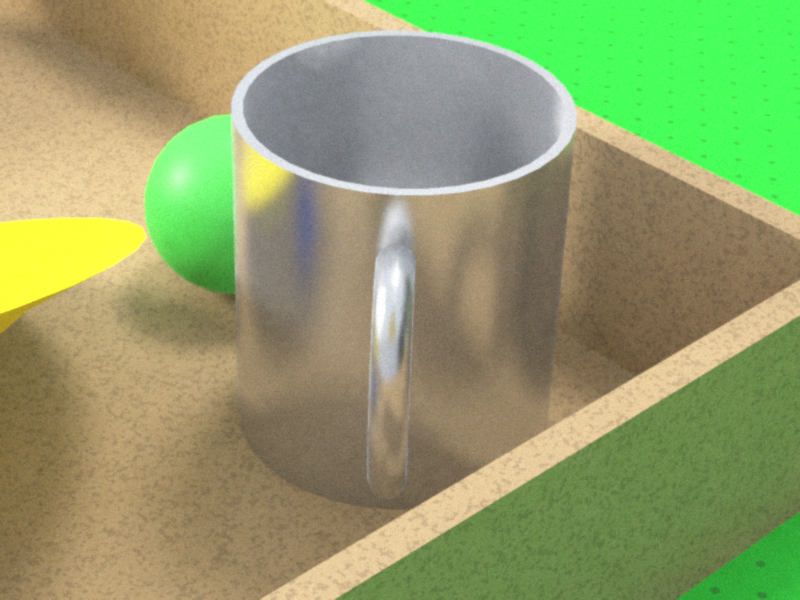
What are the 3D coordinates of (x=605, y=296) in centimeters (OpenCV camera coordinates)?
(6.2, -0.1, 55.9)

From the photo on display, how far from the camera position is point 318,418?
496 mm

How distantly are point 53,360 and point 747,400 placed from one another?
215 millimetres

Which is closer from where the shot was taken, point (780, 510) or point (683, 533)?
point (683, 533)

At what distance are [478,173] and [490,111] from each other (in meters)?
0.022

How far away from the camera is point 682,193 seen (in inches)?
20.45

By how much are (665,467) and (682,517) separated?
24 mm

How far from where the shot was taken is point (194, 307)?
1.921 feet

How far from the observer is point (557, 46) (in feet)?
2.473

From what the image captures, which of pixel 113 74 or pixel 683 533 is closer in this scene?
pixel 683 533

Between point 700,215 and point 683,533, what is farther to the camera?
point 700,215

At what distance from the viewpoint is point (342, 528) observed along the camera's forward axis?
0.500m

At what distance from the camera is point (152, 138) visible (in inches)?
26.55

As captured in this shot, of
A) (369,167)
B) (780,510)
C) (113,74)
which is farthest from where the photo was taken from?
(113,74)

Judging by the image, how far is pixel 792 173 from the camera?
2.209ft

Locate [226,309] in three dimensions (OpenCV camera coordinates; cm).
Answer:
(-5.5, 0.3, 58.5)

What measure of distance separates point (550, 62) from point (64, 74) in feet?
0.630

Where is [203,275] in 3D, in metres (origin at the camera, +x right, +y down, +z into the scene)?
(-0.060, -0.008, 0.569)

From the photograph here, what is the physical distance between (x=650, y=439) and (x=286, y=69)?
15.3cm

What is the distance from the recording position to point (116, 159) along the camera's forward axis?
0.661 metres

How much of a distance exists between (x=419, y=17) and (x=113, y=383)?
27.9 cm

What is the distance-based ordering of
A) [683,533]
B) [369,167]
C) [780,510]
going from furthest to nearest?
[369,167] → [780,510] → [683,533]

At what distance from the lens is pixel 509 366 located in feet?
1.621
